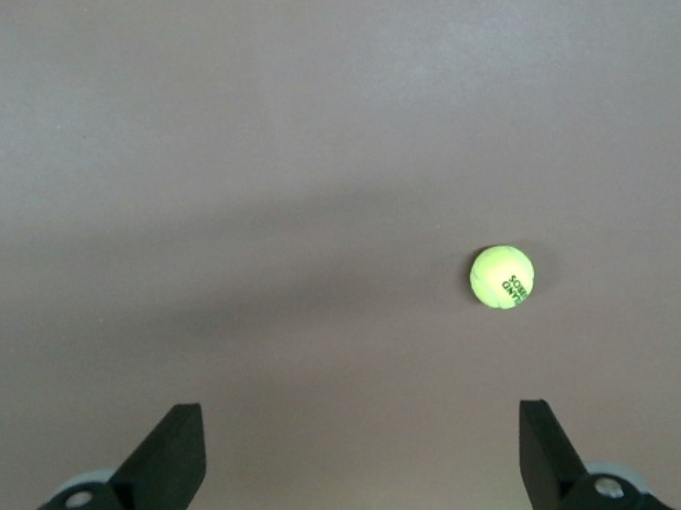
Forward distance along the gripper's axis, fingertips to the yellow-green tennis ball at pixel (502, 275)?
39.6 cm
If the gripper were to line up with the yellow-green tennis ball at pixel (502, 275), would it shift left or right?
right
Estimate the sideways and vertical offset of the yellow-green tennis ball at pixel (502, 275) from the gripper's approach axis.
right 12.5 cm / down 4.9 cm
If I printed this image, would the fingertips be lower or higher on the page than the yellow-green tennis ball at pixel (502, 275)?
lower
